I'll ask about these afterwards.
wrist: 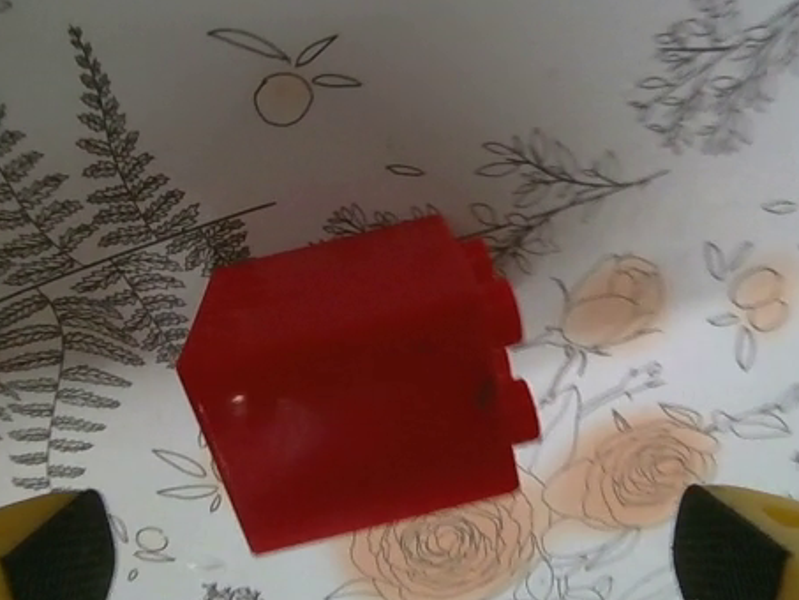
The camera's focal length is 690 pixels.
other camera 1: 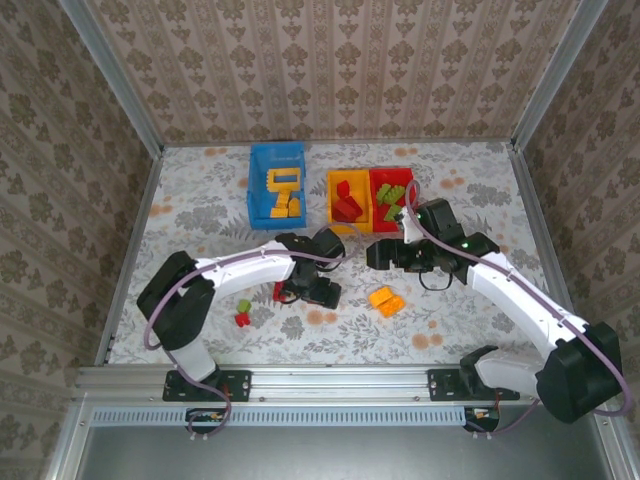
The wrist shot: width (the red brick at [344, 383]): 1.6 in.
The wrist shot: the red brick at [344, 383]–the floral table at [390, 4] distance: 2.1 in.
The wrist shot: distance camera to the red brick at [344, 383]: 3.3 in.
